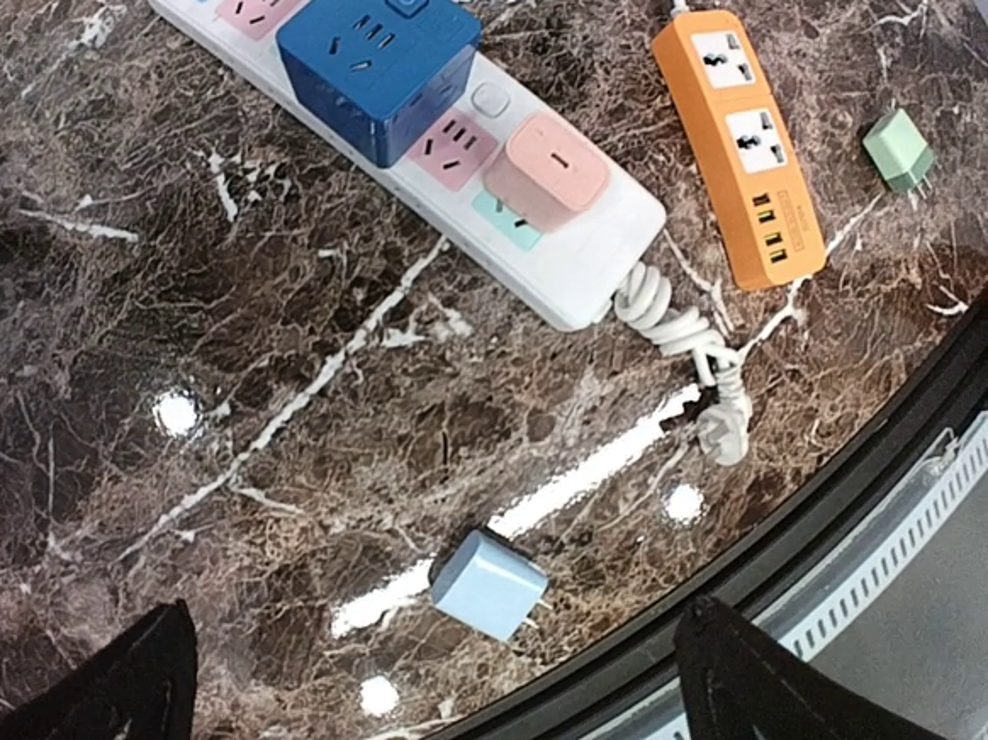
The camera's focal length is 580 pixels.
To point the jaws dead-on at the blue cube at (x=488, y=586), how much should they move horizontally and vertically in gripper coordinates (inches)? right: 1, then down: 5
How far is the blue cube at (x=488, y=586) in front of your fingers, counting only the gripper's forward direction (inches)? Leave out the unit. 5
